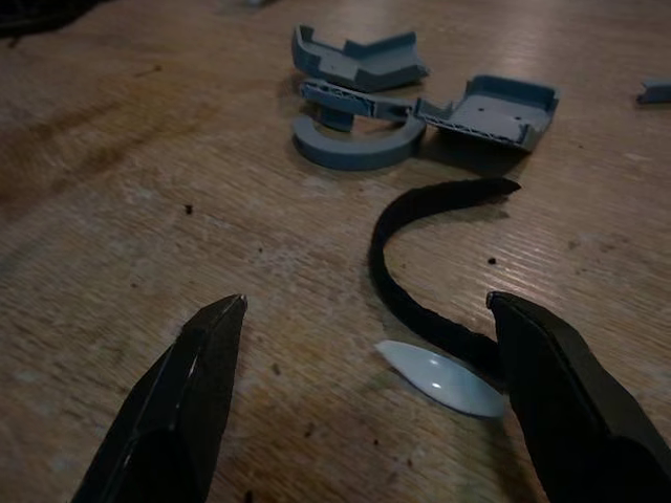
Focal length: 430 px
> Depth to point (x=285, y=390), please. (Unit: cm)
11.5 cm
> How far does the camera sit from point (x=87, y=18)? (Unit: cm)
38.5 cm
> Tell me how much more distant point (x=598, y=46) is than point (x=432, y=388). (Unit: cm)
15.1 cm
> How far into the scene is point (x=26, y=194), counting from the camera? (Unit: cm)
19.1 cm
